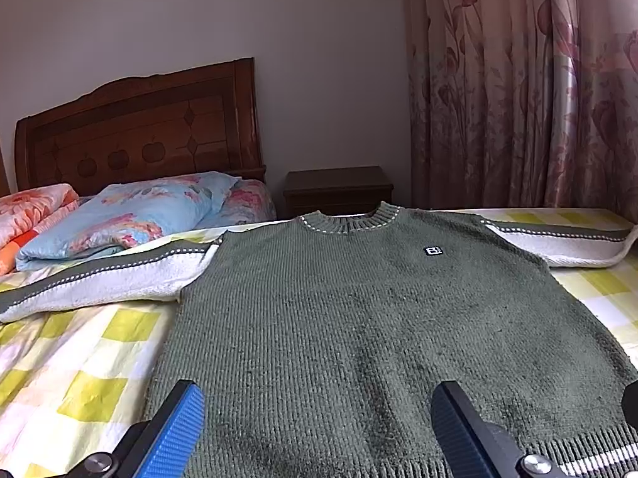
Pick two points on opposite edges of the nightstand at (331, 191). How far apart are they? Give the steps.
Real span ≈ 47.4 cm
Opposite edges: (283, 195), (393, 187)
Apparent span = √((393 - 283)² + (195 - 187)²) = 110 px
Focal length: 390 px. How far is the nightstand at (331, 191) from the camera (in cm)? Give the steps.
Depth = focal length × real span / apparent span = 390 × 47.4 / 110 = 168.1 cm
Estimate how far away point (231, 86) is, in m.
1.64
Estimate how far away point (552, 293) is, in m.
0.35
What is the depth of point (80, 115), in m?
1.65
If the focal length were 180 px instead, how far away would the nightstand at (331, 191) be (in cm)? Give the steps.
Depth = focal length × real span / apparent span = 180 × 47.4 / 110 = 77.6 cm
